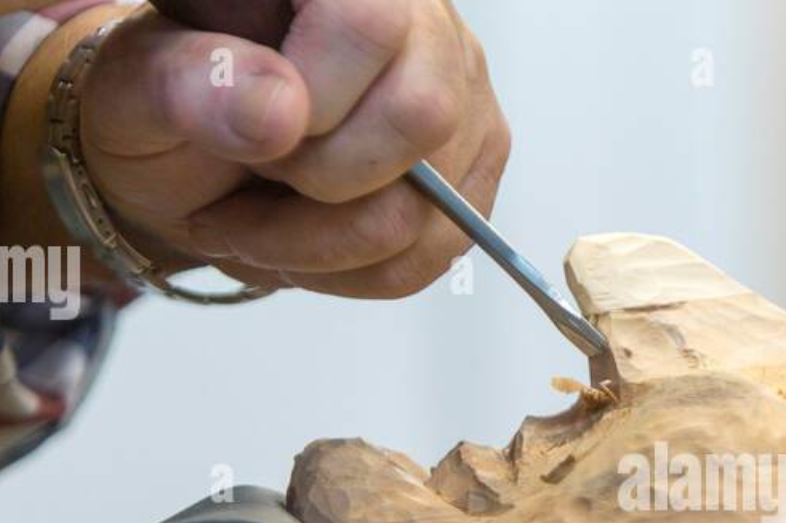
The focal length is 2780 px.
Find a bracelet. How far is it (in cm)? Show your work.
Location: (87, 195)
Opposite edges: (50, 91), (170, 298)
Span in pixels = √((170 - 50)² + (298 - 91)²) = 239 px
Actual span ≈ 6.5 cm
Depth = focal length × actual span / span in pixels = 2780 × 6.5 / 239 = 75.6 cm
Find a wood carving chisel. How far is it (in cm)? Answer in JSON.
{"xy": [266, 15], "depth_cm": 67.0}
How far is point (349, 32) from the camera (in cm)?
66.8
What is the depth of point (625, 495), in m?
0.65
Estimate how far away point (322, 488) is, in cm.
67.0
